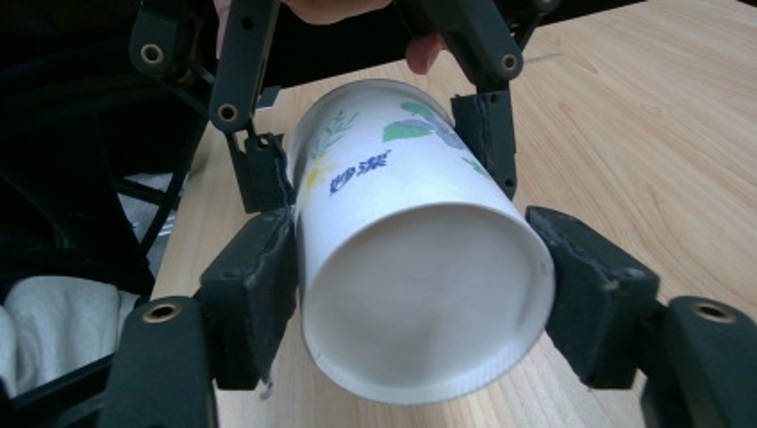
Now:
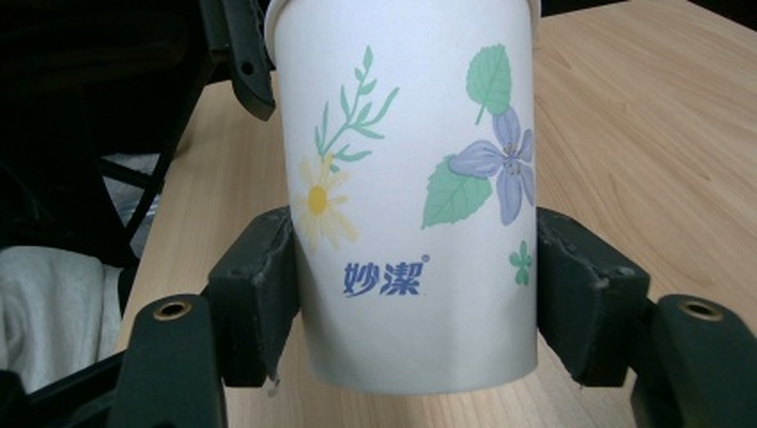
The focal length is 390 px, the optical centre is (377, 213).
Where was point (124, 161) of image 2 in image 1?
[146, 180]
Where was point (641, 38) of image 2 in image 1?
[673, 37]
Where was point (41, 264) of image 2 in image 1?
[57, 295]
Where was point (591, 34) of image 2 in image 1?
[617, 36]
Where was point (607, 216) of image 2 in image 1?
[650, 233]
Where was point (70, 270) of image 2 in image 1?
[86, 299]
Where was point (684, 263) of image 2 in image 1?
[745, 286]
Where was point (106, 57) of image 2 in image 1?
[118, 84]
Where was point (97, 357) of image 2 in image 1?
hidden
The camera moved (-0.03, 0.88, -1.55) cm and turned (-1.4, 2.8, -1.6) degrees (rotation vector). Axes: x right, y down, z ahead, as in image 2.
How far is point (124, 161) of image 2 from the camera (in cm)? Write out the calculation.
Same point in image 1: (146, 180)
Lens distortion: small
Without the rotation = (146, 180) rotated by (1.4, -2.8, 1.6) degrees = (120, 162)
Parallax in x = 120 − 124 = -4 px, too small to triangulate
Depth ≈ 131.1 cm
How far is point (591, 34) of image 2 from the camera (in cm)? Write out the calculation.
Same point in image 1: (617, 36)
Lens distortion: small
Without the rotation = (617, 36) rotated by (1.4, -2.8, 1.6) degrees = (599, 36)
Parallax in x = 599 − 591 = 8 px, too small to triangulate
Depth ≈ 43.6 cm
